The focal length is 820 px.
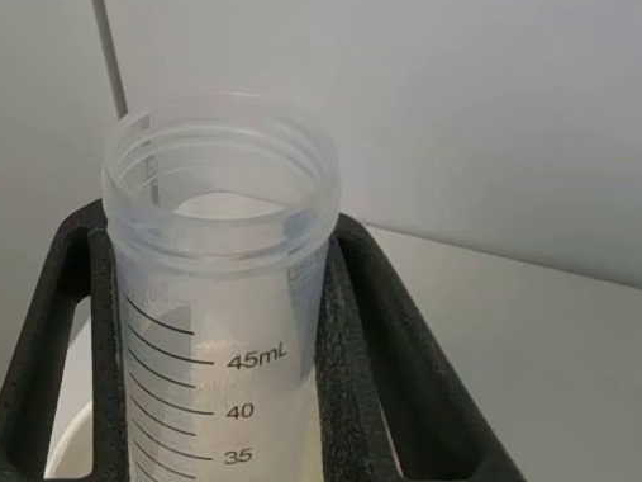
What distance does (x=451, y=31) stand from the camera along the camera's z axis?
0.923 feet

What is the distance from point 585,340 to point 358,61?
126 millimetres

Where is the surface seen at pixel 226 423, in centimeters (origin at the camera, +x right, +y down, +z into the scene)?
(-1.5, 2.7, 12.3)

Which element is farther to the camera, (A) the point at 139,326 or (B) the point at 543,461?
(B) the point at 543,461

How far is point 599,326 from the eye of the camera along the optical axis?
315mm

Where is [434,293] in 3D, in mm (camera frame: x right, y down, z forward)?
(42, 20, 331)

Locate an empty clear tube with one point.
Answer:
(219, 334)

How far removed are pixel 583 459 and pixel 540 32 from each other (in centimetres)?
13.4

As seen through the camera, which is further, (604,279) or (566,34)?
(604,279)

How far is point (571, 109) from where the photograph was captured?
0.289 metres

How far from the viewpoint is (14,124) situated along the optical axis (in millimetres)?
416

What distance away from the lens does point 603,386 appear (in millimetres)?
298

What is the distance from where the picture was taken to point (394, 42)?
0.291 m

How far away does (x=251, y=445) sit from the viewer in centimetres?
12.7

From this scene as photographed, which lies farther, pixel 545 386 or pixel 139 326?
pixel 545 386

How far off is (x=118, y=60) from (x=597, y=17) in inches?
7.28

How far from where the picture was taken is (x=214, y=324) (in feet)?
0.370

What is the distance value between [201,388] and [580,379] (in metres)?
0.210
